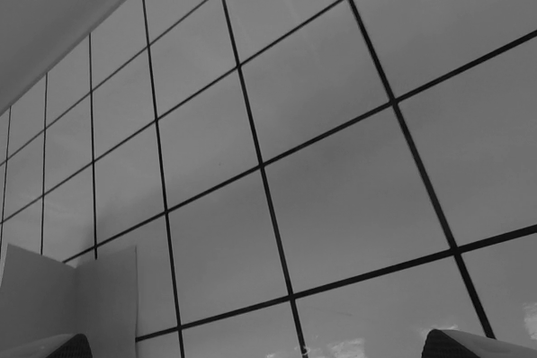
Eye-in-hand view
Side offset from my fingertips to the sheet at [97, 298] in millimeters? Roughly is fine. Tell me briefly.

Roughly 148 mm left for the sheet at [97, 298].

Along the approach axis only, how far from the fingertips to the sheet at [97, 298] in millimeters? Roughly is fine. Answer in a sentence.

It's 201 mm.

